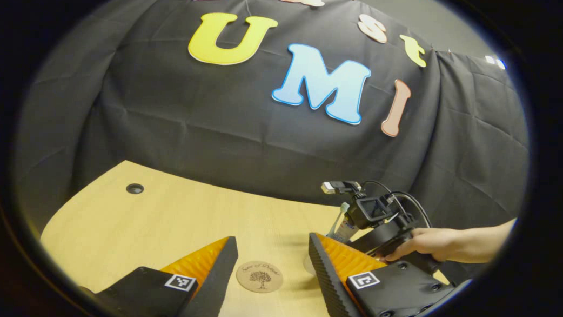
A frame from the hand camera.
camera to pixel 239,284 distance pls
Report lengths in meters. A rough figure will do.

About 0.27 m.

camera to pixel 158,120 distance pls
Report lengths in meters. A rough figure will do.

About 0.60 m.

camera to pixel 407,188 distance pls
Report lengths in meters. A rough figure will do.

About 0.92 m.

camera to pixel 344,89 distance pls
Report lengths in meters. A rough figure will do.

About 0.69 m.

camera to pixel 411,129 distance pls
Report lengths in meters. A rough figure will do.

About 0.81 m.

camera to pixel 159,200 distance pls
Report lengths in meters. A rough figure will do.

About 0.42 m.

